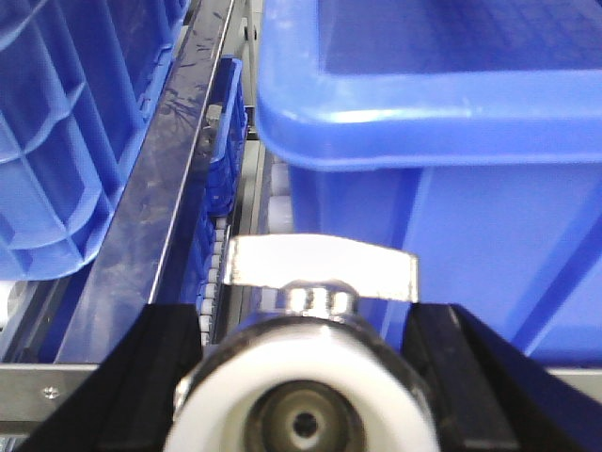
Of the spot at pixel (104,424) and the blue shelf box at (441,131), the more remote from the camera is the blue shelf box at (441,131).
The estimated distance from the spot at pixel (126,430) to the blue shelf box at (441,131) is 3.9 in.
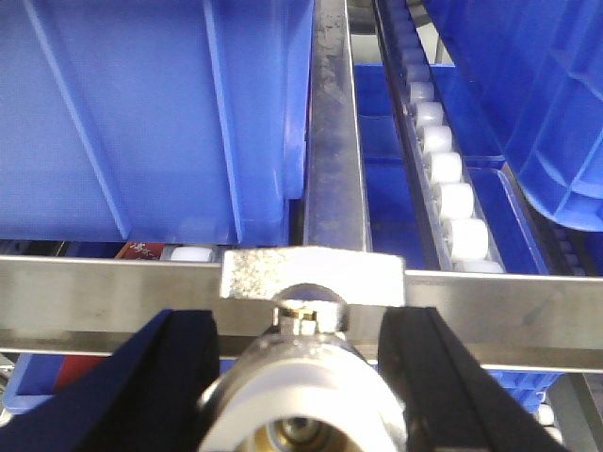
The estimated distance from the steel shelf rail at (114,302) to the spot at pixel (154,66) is 5.5 in.
